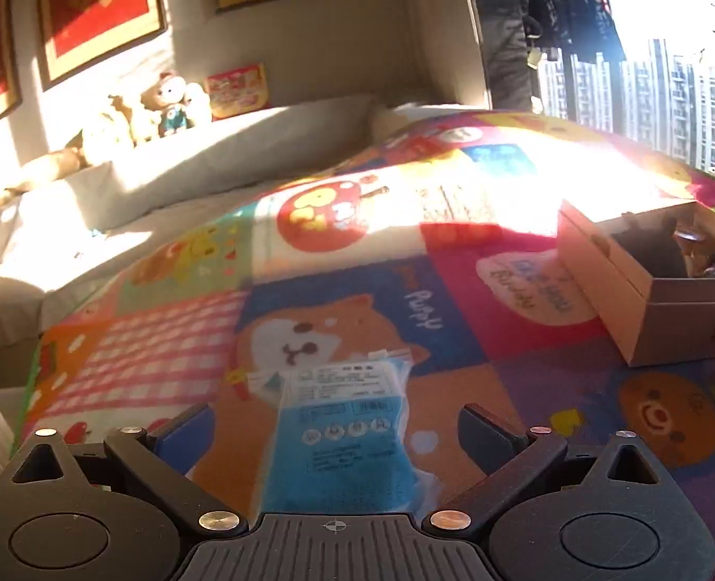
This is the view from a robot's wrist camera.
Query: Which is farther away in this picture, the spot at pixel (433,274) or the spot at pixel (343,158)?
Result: The spot at pixel (343,158).
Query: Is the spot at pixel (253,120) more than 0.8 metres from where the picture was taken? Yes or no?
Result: Yes.
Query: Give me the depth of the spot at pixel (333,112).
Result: 1.37 metres.
